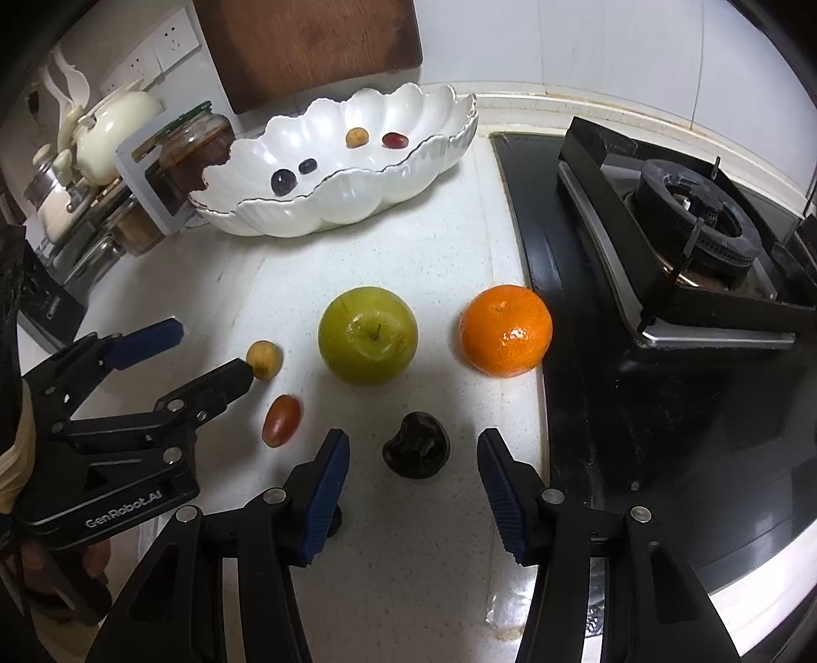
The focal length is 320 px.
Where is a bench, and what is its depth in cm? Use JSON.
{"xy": [408, 561], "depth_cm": 11.9}
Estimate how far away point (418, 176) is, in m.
0.192
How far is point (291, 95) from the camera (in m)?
0.304
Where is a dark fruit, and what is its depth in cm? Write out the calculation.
Location: (416, 452)
Edge pixels: (397, 432), (443, 466)
Apparent size = sqrt((443 - 397)^2 + (466 - 432)^2) = 57 px
Physical size ≈ 2.4 cm
Depth = focal length * physical size / apparent size = 320 * 2.4 / 57 = 13.5 cm
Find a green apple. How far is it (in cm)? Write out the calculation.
Location: (368, 334)
Edge pixels: (317, 335), (417, 335)
Apparent size = 417 - 317 = 100 px
Physical size ≈ 4.6 cm
Depth = focal length * physical size / apparent size = 320 * 4.6 / 100 = 14.7 cm
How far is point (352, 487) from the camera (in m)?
0.140
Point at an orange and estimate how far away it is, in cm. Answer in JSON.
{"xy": [506, 330], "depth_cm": 13.2}
